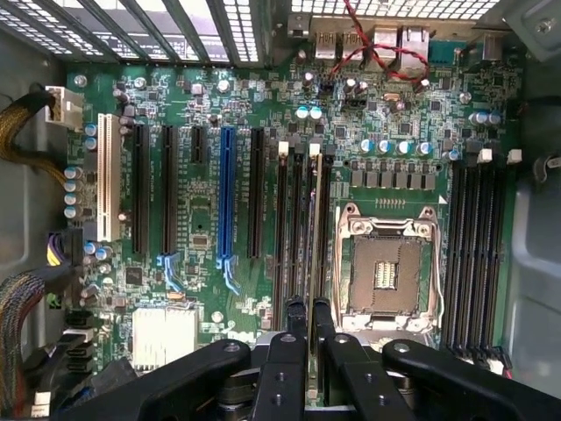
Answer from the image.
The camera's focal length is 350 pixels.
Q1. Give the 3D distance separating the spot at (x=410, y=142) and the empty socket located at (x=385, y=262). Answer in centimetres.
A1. 8.7 cm

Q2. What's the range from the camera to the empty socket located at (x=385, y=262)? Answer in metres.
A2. 0.247 m or so.

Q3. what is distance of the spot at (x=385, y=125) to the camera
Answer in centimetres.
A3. 24.2 cm from the camera.

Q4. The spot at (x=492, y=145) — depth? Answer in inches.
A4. Depth: 9.5 in.

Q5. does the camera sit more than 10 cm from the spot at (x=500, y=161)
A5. yep

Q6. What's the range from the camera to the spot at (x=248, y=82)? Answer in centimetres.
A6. The depth is 24.0 cm.

